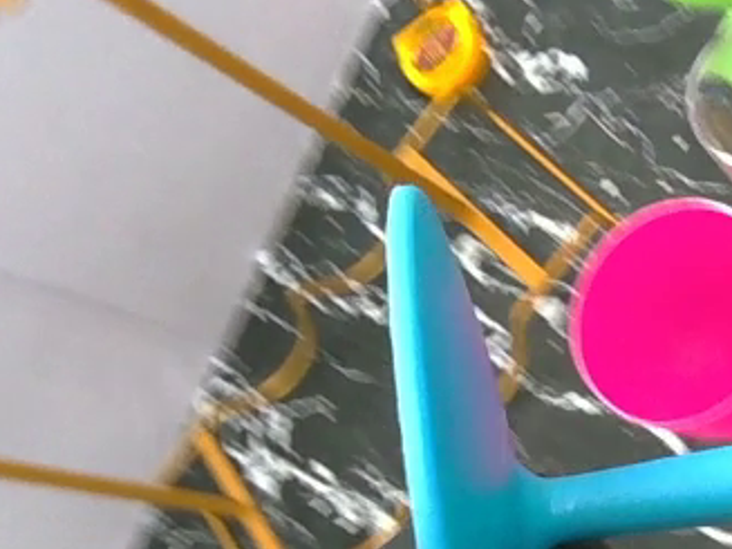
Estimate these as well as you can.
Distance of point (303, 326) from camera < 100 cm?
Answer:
yes
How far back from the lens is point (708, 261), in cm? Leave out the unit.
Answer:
37.1
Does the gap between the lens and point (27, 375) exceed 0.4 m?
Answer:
yes
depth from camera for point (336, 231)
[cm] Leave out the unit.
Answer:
70.5
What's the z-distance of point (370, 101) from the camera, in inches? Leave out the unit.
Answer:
28.4
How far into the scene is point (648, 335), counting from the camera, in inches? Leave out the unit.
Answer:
15.1
